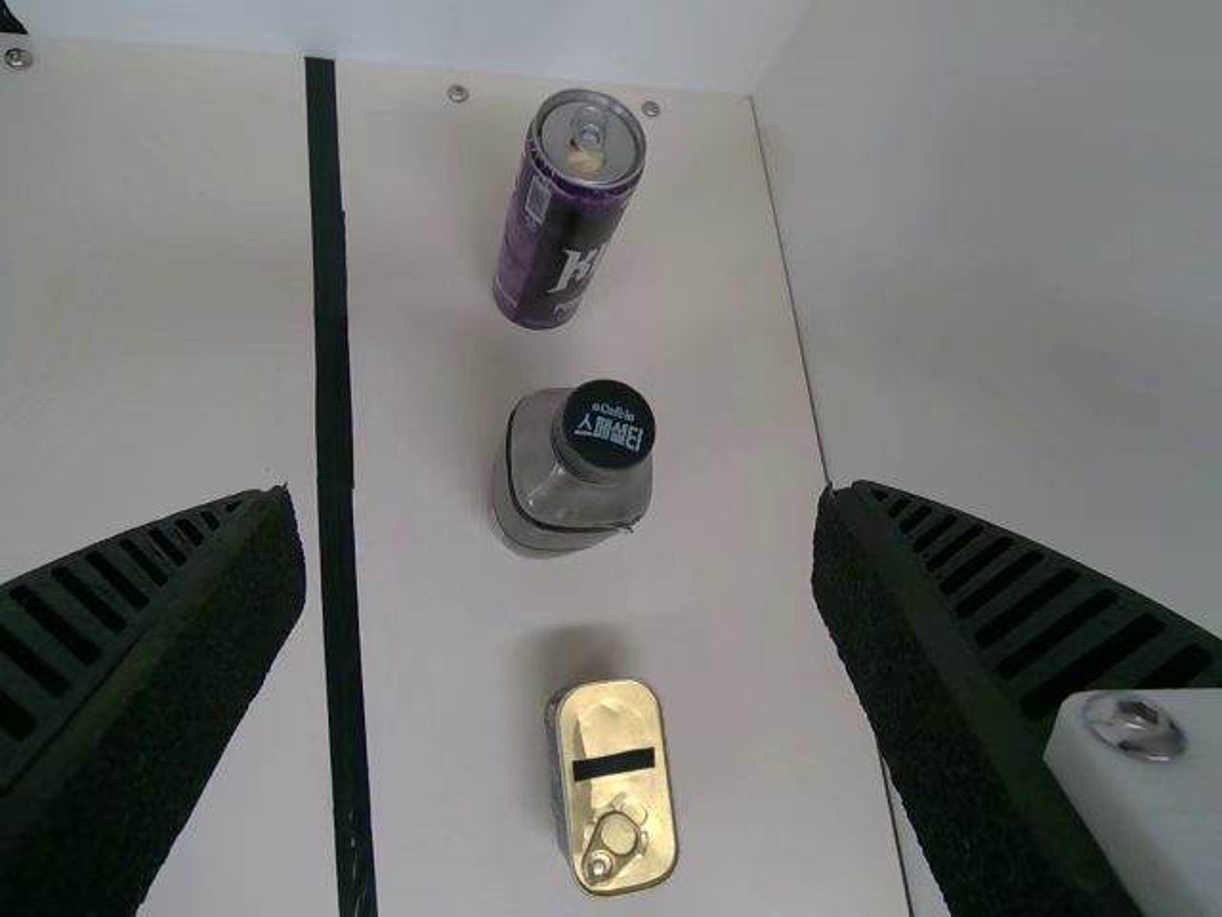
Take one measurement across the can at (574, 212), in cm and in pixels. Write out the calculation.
Actual size ≈ 5.5 cm
Opposite edges: (513, 197), (617, 223)
Size in pixels = √((617 - 513)² + (223 - 197)²) = 107 px
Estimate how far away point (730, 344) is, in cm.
51.5
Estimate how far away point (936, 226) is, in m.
0.41
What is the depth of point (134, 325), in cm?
41.7
